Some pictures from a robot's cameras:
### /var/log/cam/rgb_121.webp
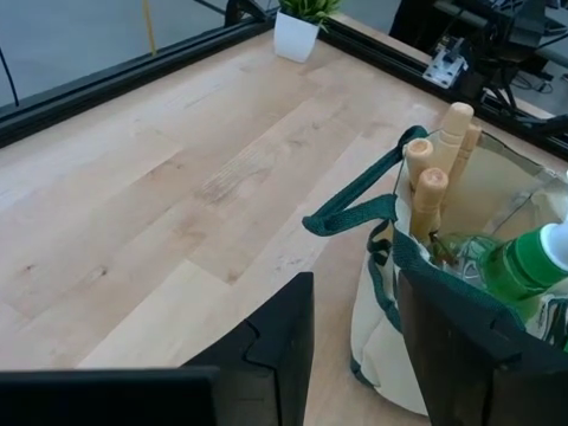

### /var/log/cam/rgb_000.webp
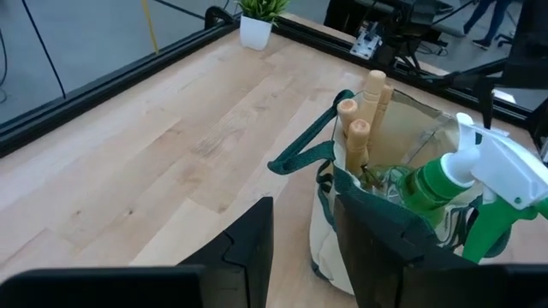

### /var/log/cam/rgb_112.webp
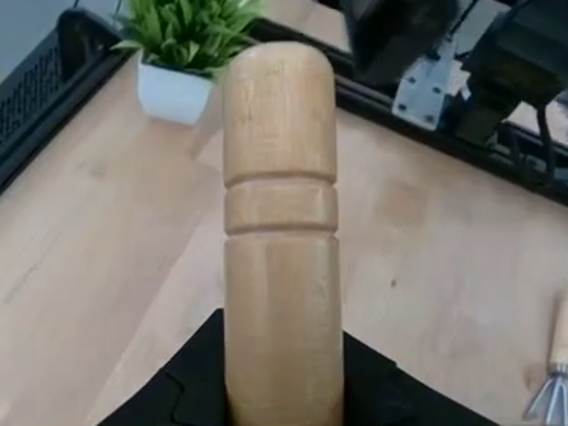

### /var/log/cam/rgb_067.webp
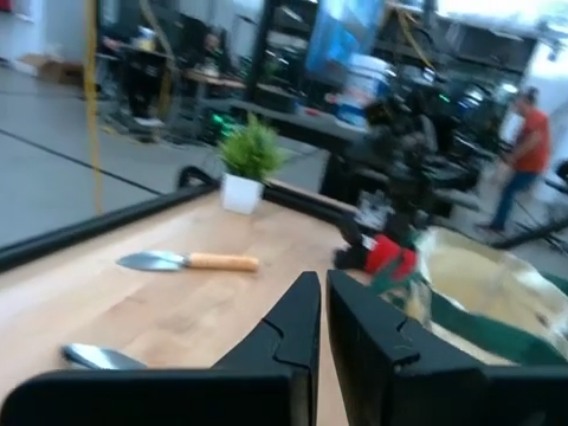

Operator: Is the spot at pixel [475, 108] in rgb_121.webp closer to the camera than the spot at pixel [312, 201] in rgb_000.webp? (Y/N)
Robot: N
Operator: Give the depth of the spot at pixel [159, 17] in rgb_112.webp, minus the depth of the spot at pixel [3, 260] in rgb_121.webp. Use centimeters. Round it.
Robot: 9
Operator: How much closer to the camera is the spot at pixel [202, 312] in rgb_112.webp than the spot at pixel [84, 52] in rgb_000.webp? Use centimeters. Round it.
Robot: 169
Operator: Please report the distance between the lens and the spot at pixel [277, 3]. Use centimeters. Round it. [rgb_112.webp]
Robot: 64
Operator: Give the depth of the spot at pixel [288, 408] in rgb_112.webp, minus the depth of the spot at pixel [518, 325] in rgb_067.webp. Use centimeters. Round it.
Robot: -25
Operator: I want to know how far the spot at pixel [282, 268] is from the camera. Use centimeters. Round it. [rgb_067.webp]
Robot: 55
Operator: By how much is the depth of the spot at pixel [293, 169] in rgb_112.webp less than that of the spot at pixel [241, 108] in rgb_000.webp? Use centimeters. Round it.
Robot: 41
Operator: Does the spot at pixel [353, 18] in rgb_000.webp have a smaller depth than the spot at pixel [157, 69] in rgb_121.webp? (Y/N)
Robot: N
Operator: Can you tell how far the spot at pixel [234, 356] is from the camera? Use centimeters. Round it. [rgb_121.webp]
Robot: 6
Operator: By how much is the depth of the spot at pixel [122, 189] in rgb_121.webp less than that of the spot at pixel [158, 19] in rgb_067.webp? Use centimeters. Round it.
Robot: 392
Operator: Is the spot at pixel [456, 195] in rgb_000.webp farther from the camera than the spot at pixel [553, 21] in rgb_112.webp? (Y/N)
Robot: N
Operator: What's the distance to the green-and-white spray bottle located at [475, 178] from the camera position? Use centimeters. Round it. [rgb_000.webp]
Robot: 19
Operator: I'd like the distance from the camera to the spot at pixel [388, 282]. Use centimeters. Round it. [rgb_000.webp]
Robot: 6
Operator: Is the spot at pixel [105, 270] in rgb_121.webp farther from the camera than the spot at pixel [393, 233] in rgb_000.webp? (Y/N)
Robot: Y
